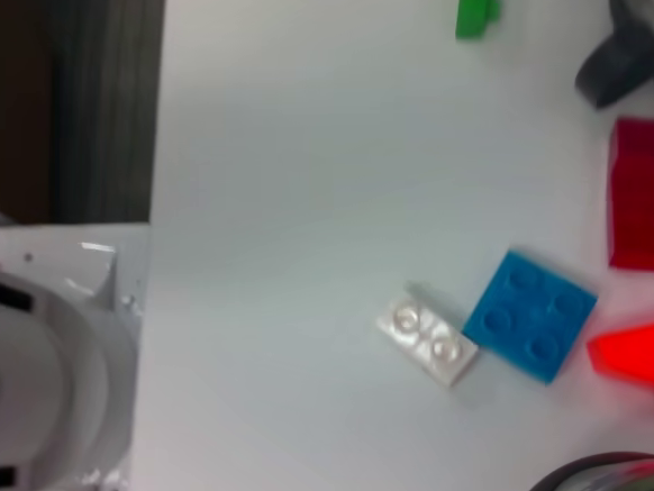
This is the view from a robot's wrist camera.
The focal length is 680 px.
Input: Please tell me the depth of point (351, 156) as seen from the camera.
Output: Around 24.0 cm.
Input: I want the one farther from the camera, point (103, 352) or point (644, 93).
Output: Point (103, 352).
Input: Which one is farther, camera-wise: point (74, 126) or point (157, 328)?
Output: Point (74, 126).
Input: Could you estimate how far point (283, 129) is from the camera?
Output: Around 24.6 cm.
